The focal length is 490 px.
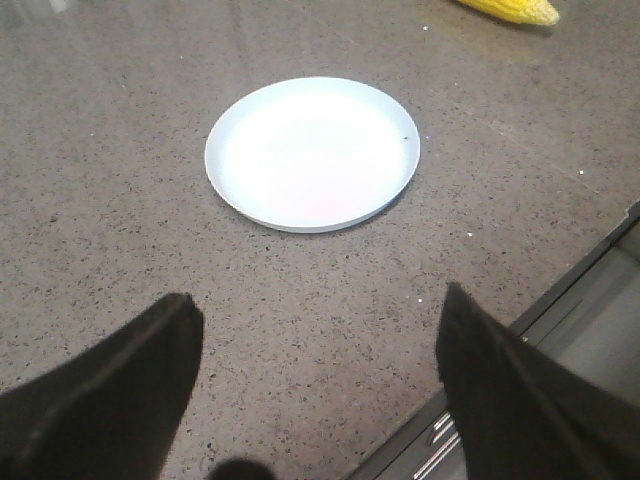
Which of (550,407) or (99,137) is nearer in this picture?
(550,407)

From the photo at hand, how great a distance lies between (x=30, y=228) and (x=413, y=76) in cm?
38.0

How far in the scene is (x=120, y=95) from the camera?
1.688ft

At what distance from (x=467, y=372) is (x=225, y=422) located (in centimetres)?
23.7

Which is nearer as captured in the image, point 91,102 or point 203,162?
point 203,162

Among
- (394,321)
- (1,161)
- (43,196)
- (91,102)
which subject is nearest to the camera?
(394,321)

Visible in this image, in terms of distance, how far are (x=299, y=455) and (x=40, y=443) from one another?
0.819 feet

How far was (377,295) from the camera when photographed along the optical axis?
34.8cm

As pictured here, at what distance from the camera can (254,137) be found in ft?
1.480

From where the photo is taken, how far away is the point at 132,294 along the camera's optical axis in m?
0.360

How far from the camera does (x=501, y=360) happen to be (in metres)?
0.087

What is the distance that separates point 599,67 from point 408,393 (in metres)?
0.392

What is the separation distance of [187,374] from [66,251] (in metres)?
0.331

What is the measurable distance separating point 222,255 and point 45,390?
0.306 metres

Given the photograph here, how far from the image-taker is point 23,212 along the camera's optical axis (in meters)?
0.418

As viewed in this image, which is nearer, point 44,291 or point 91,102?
point 44,291

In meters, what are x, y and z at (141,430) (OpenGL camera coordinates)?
(-0.032, -0.038, -0.088)

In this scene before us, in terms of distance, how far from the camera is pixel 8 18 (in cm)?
61.4

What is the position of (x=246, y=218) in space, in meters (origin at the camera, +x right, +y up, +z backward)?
(-0.060, -0.001, -0.398)

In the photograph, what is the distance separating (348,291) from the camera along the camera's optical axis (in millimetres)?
351

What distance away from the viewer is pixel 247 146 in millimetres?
444

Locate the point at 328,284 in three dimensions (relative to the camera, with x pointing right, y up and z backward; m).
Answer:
(0.006, -0.048, -0.356)

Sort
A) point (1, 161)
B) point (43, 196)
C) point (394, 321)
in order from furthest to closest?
point (1, 161), point (43, 196), point (394, 321)
